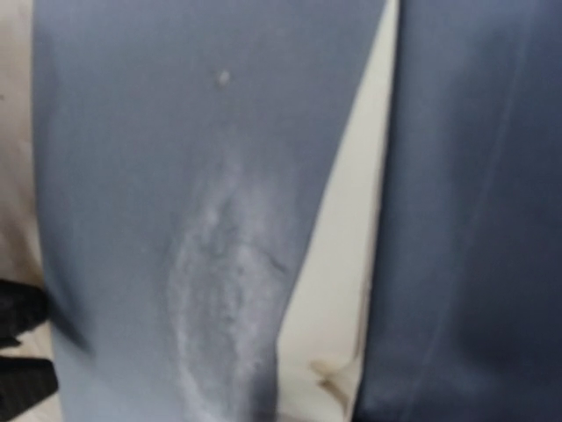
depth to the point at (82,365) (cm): 13.3
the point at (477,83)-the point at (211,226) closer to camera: point at (477,83)
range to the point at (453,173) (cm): 6.9
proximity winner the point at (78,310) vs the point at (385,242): point at (385,242)
